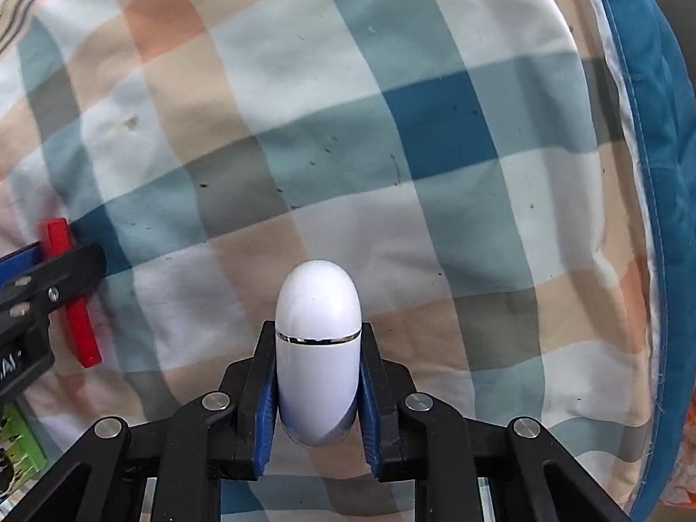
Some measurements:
The span of the white cylinder from edge to edge is 0.8 inches.
By my estimate, the white cylinder is 3.3 inches from the camera.
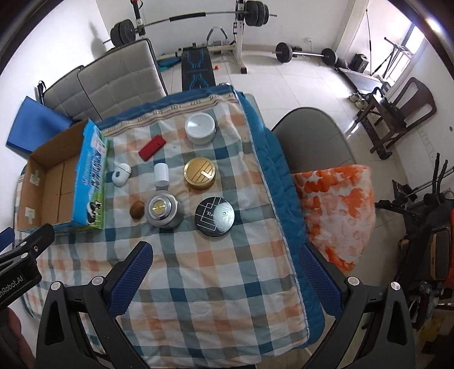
By my estimate, the checked cloth is 10.8 inches from the camera.
